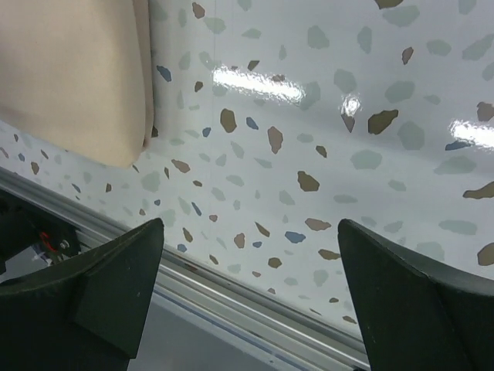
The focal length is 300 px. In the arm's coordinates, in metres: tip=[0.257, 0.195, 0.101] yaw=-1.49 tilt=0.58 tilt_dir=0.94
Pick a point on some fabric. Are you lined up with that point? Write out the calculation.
Fabric: at (76, 88)
Where the gripper would land: (308, 158)
Gap right in the picture: about -0.159 m
Gap up in the picture: about 0.047 m
Picture right, in the arm's axes = (cos(yaw), sin(yaw)) = (cos(-1.49), sin(-1.49)) = (0.081, -0.997)
Picture up, in the arm's axes = (-sin(yaw), cos(yaw)) = (0.997, 0.081)
Move = gap right * picture right + gap up * picture up = -0.159 * (0.081, -0.997) + 0.047 * (0.997, 0.081) = (0.034, 0.162) m
Goal = tip + move = (0.257, 0.195) + (0.034, 0.162) = (0.291, 0.357) m
Length of the move = sqrt(0.034^2 + 0.162^2) = 0.166 m
Lined up (within 0.02 m)? 0.166 >= 0.02, so no
